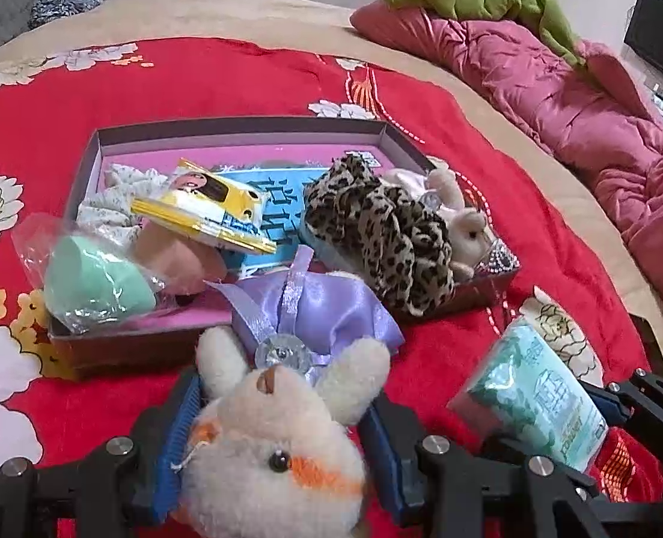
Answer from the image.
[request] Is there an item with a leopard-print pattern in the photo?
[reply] Yes, there is a leopard-print fabric item in the photo.
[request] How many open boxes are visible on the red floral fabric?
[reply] There is one open box on the red floral fabric.
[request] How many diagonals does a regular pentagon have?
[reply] A regular pentagon has five diagonals.
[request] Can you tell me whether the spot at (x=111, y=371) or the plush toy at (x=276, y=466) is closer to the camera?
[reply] the plush toy at (x=276, y=466)
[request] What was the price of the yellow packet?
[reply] The photo cannot show that.
